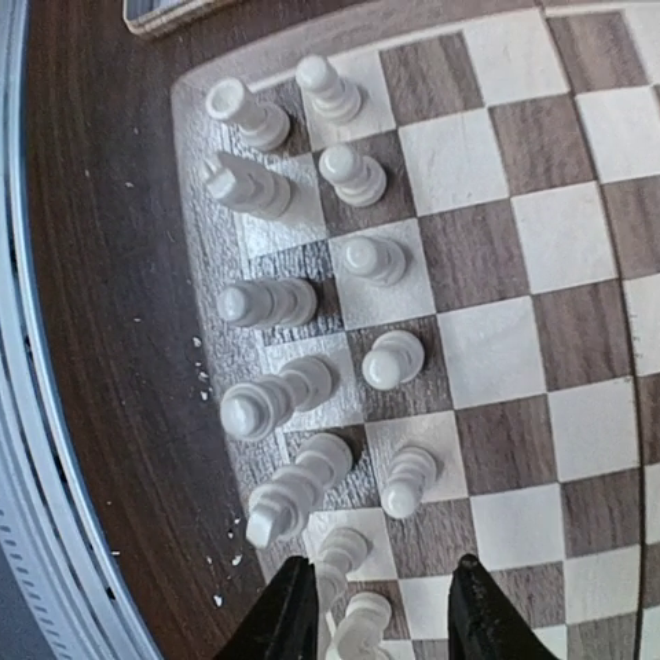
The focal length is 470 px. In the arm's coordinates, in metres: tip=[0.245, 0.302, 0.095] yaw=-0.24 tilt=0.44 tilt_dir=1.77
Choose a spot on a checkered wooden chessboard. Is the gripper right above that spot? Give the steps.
Checkered wooden chessboard: at (607, 399)
Where the gripper would land: (403, 521)
Offset right in the picture ≈ 0.061 m
Offset up in the picture ≈ 0.029 m
Picture right, in the arm's axes = (cos(yaw), sin(yaw)) = (cos(-0.24), sin(-0.24)) = (0.971, -0.238)
Picture up, in the arm's axes = (-sin(yaw), cos(yaw)) = (0.238, 0.971)
Move = offset right × picture right + offset up × picture up = 0.061 × (0.971, -0.238) + 0.029 × (0.238, 0.971) = (0.066, 0.014) m
Target = tip + move = (0.245, 0.302) + (0.066, 0.014) = (0.311, 0.316) m
Distance to move = √(0.066² + 0.014²) = 0.067 m
Lined up (within 0.02 m)? 0.067 ≥ 0.02, so no
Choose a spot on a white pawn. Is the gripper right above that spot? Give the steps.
White pawn: at (356, 175)
Where the gripper would land: (403, 521)
Offset right in the picture ≈ -0.012 m
Offset up in the picture ≈ 0.095 m
Picture right, in the arm's axes = (cos(yaw), sin(yaw)) = (cos(-0.24), sin(-0.24)) = (0.971, -0.238)
Picture up, in the arm's axes = (-sin(yaw), cos(yaw)) = (0.238, 0.971)
Move = offset right × picture right + offset up × picture up = -0.012 × (0.971, -0.238) + 0.095 × (0.238, 0.971) = (0.011, 0.095) m
Target = tip + move = (0.245, 0.302) + (0.011, 0.095) = (0.256, 0.397) m
Distance to move = √(0.011² + 0.095²) = 0.096 m
Lined up (within 0.02 m)? 0.096 ≥ 0.02, so no
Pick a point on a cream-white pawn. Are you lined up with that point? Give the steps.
Cream-white pawn: at (334, 96)
Where the gripper would land: (403, 521)
Offset right in the picture ≈ -0.020 m
Offset up in the picture ≈ 0.124 m
Picture right, in the arm's axes = (cos(yaw), sin(yaw)) = (cos(-0.24), sin(-0.24)) = (0.971, -0.238)
Picture up, in the arm's axes = (-sin(yaw), cos(yaw)) = (0.238, 0.971)
Move = offset right × picture right + offset up × picture up = -0.020 × (0.971, -0.238) + 0.124 × (0.238, 0.971) = (0.010, 0.125) m
Target = tip + move = (0.245, 0.302) + (0.010, 0.125) = (0.255, 0.427) m
Distance to move = √(0.010² + 0.125²) = 0.125 m
Lined up (within 0.02 m)? 0.125 ≥ 0.02, so no
